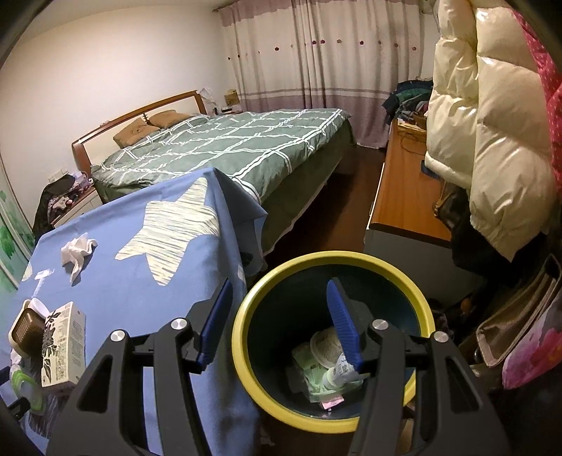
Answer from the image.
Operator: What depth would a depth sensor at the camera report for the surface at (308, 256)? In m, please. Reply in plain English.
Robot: The surface at (308, 256) sits 0.30 m from the camera.
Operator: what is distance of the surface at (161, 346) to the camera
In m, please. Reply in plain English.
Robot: The z-distance from the camera to the surface at (161, 346) is 0.06 m.
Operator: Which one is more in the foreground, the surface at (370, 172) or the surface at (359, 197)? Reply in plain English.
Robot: Weighing the surface at (370, 172) against the surface at (359, 197) for camera distance, the nearer is the surface at (359, 197).
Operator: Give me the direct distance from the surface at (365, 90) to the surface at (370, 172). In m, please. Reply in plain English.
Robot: The Euclidean distance from the surface at (365, 90) to the surface at (370, 172) measures 1.13 m.
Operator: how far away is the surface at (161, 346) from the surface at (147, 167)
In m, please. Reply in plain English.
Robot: The distance separating the surface at (147, 167) and the surface at (161, 346) is roughly 1.51 m.
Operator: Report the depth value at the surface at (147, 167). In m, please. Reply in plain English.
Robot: From the look of it, the surface at (147, 167) is 1.22 m from the camera.
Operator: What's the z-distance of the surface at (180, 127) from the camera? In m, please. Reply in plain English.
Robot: The distance from the camera to the surface at (180, 127) is 2.03 m.
